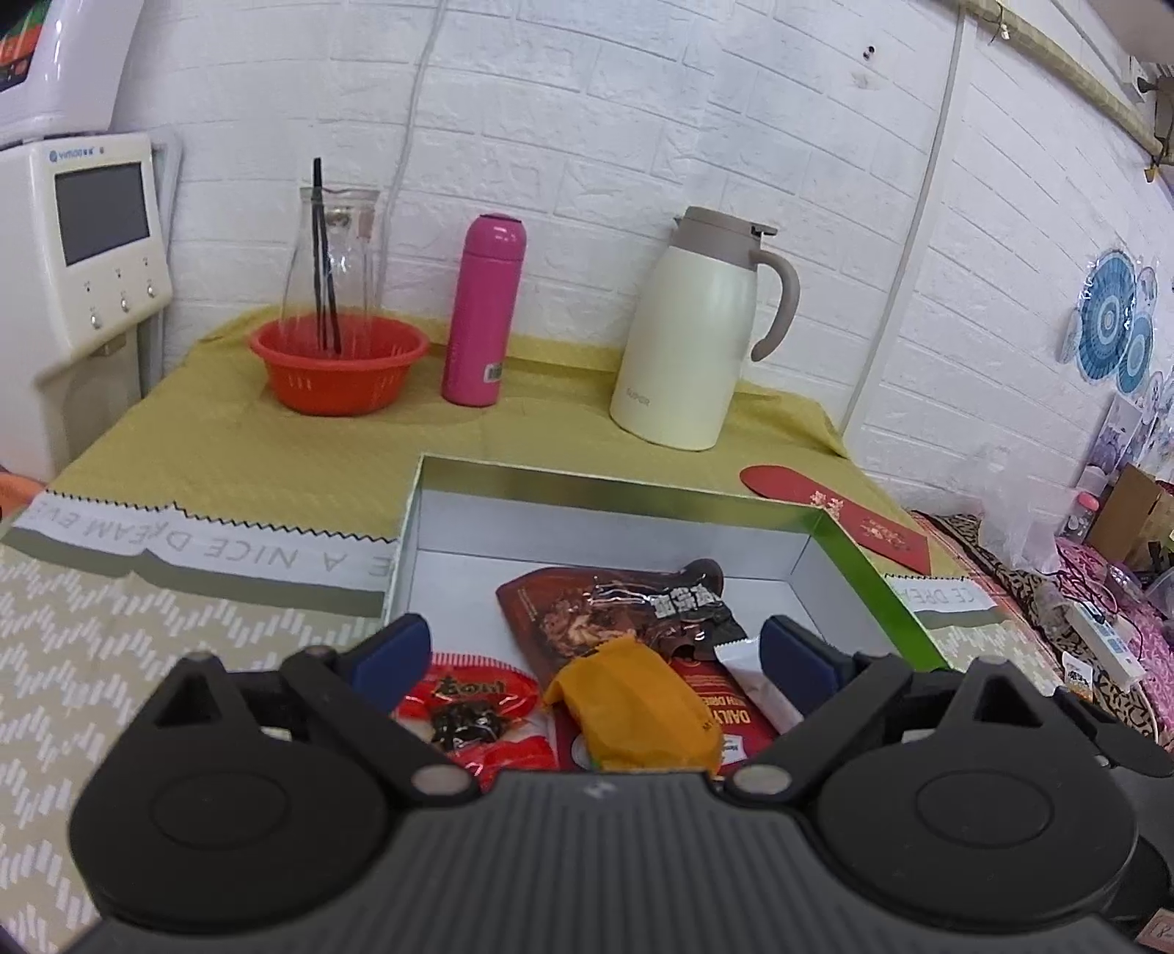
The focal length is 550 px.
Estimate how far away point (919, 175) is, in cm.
59.2
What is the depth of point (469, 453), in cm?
46.4
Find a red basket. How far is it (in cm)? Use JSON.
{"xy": [312, 385], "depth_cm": 42.9}
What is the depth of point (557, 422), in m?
0.582
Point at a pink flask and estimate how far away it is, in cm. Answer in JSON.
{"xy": [495, 243], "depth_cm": 48.8}
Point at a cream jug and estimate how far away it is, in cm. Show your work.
Pixel: (690, 332)
Edges: (640, 301), (762, 358)
Size in pixels = √((762 - 640)² + (358 - 301)²) = 135 px
Actual size ≈ 14.4 cm
Depth = focal length × actual size / size in pixels = 550 × 14.4 / 135 = 58.7 cm
